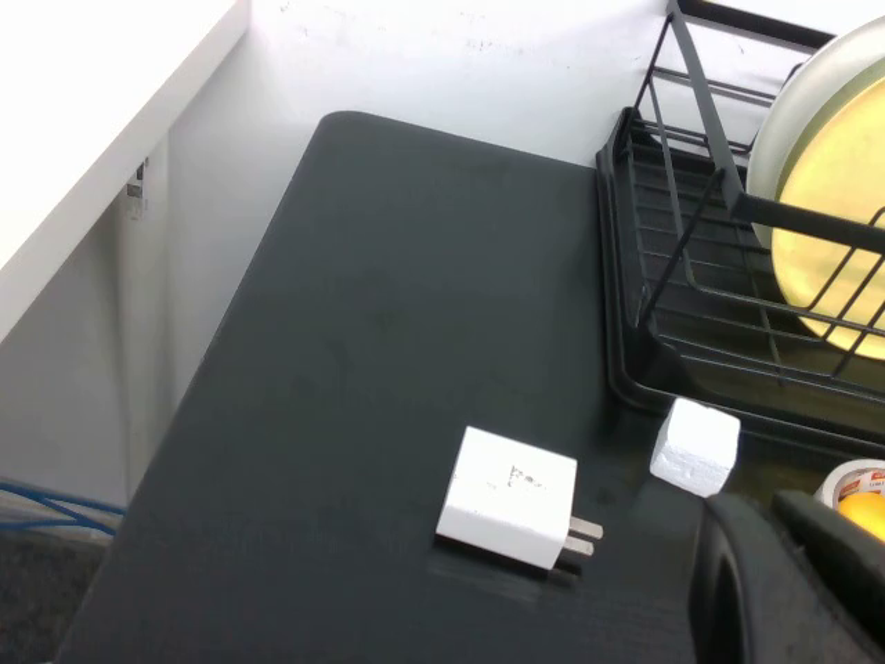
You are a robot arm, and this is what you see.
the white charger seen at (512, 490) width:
50 mm.
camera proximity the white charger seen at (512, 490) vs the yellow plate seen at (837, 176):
The white charger.
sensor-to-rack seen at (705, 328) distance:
521 mm.
